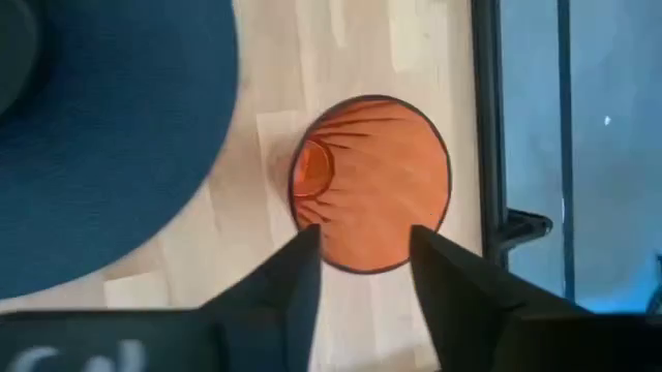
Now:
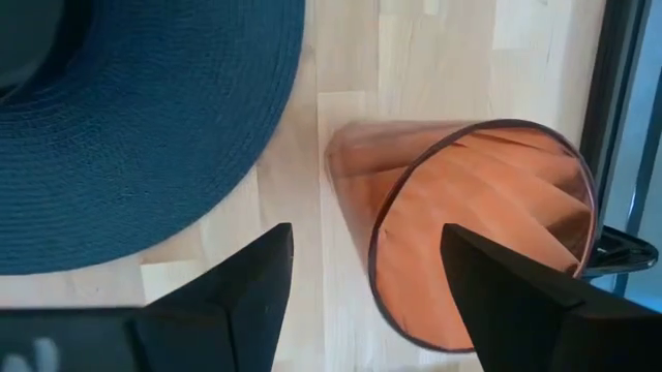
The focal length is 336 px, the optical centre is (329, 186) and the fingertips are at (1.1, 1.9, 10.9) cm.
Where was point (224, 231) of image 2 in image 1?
[184, 243]
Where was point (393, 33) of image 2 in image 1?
[313, 64]
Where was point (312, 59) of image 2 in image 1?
[249, 88]
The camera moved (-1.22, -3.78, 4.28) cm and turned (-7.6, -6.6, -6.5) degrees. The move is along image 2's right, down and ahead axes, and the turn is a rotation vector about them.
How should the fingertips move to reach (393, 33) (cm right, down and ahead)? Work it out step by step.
Match in image 1: (313, 64)
Lens distortion: small
Corrected for the turn = (313, 64) rotated by (7.6, 6.6, 6.5) degrees = (369, 11)
Shift in x = 369 - 393 = -24 px
Pixels from centre = 369 - 329 = 40 px
Depth = (focal length * move right - pixels from centre * move ahead) / shift = (336 * (-1.22) - 40 * 4.28) / (-24) = (-409.92 - 171.2) / (-24) = -581.12 / (-24) = 24.2 cm
Right of the camera = (x - centre x) * depth / focal length = (393 - 329) * 24.2 / 336 = 4.6 cm
Down from the camera = (y - centre y) * depth / focal length = (33 - 186) * 24.2 / 336 = -11.0 cm
From the fingertips = (right, down, depth) - fingertips = (4.6, -11.0, 24.2) - (1.1, 1.9, 10.9) = (3.5, -12.9, 13.3) cm
Between the fingers? no
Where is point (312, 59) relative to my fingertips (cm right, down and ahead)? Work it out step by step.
Match in image 1: (249, 88)
Lens distortion: small
Corrected for the turn = (249, 88) rotated by (7.6, 6.6, 6.5) degrees = (300, 33)
Shift in y = 33 - 59 = -26 px
Pixels from centre = 33 - 186 = -153 px
Depth = (focal length * move down - pixels from centre * move ahead) / shift = (336 * (-3.78) - (-153) * 4.28) / (-26) = (-1270.08 - (-654.84)) / (-26) = -615.24 / (-26) = 23.7 cm
Right of the camera = (x - centre x) * depth / focal length = (312 - 329) * 23.7 / 336 = -1.2 cm
Down from the camera = (y - centre y) * depth / focal length = (59 - 186) * 23.7 / 336 = -9.0 cm
From the fingertips = (right, down, depth) - fingertips = (-1.2, -9.0, 23.7) - (1.1, 1.9, 10.9) = (-2.3, -10.9, 12.8) cm
Between the fingers? no
